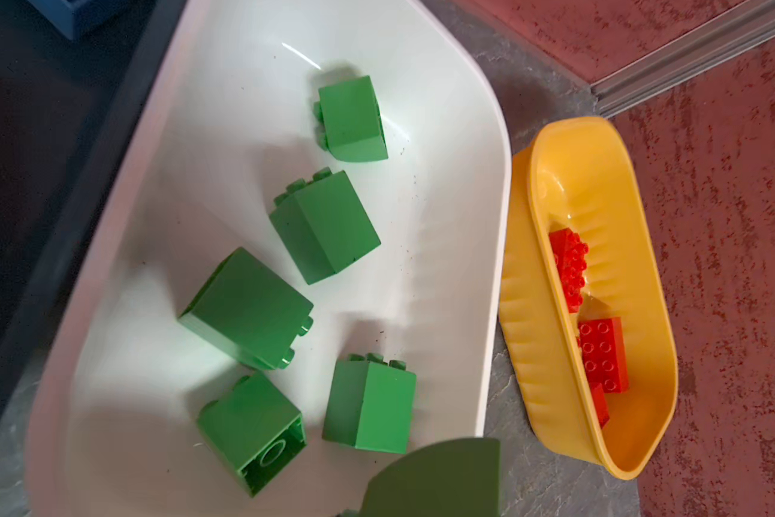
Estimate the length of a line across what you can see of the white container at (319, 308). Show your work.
Physical span ≈ 16.2 cm
Endpoints: (99, 226), (488, 372)
Span in pixels = √((488 - 99)² + (372 - 226)²) = 415 px
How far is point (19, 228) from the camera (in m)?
0.144
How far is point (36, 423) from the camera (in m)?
0.097
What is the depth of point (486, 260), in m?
0.221
